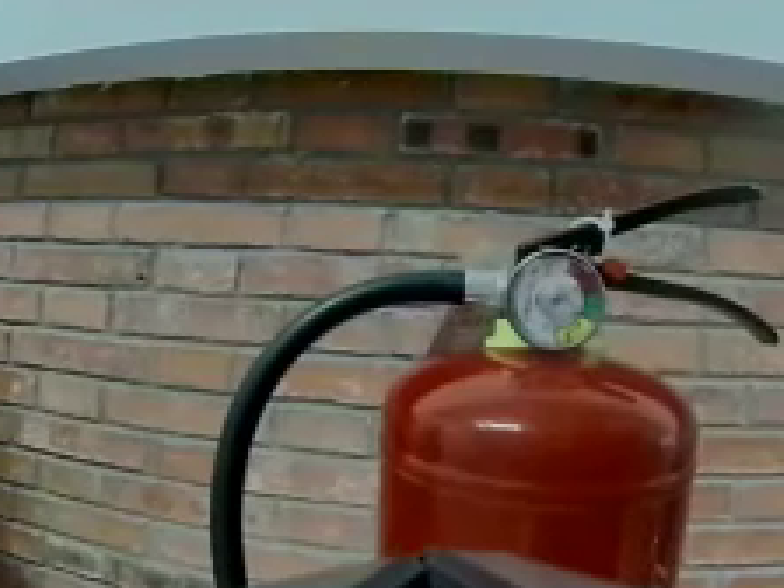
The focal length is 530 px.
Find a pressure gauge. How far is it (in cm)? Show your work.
Pixel: (558, 299)
Edge pixels: (556, 250), (556, 351)
Size in the image = 351 - 250 = 101 px
True size ≈ 3.7 cm
Depth = focal length * true size / size in the image = 530 * 3.7 / 101 = 19.4 cm
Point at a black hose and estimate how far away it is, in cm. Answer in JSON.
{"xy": [411, 288], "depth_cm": 21.2}
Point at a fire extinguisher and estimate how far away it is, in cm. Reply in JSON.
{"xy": [544, 449], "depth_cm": 16.3}
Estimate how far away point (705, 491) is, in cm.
55.7
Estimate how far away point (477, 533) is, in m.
0.165
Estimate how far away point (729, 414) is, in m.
0.558
